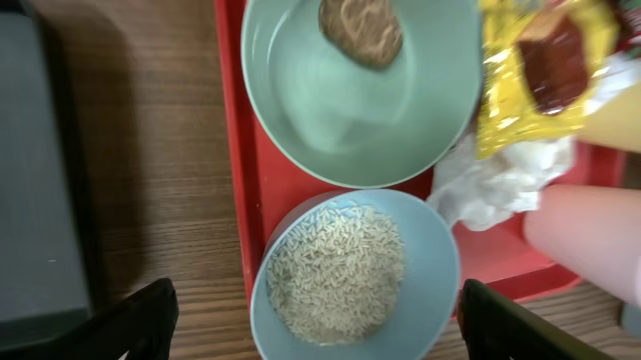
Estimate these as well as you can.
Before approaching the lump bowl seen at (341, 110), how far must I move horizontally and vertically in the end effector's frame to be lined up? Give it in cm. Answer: Right by 1.2 cm, then up by 2.5 cm
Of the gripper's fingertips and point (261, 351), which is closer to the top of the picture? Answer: The gripper's fingertips
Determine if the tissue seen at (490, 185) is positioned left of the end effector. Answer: Nope
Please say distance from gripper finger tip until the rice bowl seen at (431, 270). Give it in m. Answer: About 0.123 m
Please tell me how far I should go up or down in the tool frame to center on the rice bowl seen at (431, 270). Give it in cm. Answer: Down by 6.3 cm
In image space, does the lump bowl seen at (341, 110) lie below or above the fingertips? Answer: Above
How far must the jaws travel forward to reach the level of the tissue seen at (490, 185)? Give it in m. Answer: About 0.089 m
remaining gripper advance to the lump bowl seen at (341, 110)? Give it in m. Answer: About 0.120 m
